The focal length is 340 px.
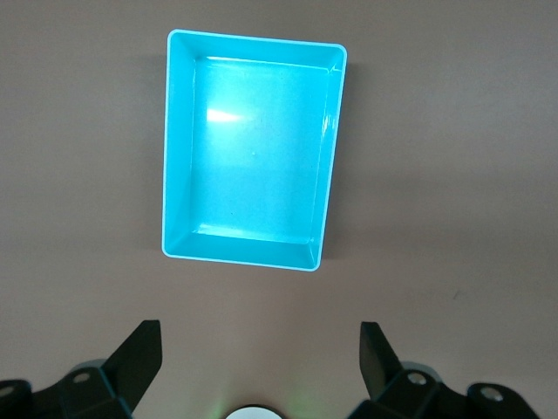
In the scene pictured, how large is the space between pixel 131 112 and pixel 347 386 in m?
0.654

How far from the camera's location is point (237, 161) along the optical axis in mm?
581

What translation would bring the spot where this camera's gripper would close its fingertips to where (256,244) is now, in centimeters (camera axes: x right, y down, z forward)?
(-3.3, -0.8, 42.1)

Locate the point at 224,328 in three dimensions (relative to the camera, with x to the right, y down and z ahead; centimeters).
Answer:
(-11.0, 22.2, 65.0)

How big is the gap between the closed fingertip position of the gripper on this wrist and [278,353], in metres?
0.539

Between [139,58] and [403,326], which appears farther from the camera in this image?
[403,326]

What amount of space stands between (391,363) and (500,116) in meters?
0.590

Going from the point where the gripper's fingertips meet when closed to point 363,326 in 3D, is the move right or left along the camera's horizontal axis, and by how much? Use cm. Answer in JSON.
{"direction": "right", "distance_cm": 4.6}

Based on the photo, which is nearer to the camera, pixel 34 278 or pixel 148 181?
pixel 148 181

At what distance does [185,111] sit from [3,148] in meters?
0.337

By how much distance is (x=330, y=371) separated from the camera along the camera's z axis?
2.190ft

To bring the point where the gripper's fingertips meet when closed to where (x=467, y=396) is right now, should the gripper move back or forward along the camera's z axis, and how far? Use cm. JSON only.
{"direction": "back", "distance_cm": 6.5}

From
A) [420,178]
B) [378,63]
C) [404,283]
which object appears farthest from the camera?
[404,283]

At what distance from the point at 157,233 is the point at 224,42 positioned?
34.2cm

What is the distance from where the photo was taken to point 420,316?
0.639 metres

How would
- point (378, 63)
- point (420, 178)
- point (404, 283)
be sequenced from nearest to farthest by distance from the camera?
1. point (378, 63)
2. point (420, 178)
3. point (404, 283)

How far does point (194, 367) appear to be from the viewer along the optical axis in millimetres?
670

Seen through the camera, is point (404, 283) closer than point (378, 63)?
No

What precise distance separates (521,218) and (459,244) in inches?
4.56

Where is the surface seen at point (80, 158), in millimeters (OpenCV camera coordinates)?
(-350, -95, 583)

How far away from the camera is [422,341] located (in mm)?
651

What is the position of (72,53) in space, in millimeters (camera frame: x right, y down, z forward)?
(-341, -260, 546)

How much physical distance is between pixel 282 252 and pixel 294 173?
137 mm

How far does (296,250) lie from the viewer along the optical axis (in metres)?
0.573

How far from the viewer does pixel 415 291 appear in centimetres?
62.8

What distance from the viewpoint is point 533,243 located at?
1.986 feet

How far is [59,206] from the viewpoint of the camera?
1.976ft
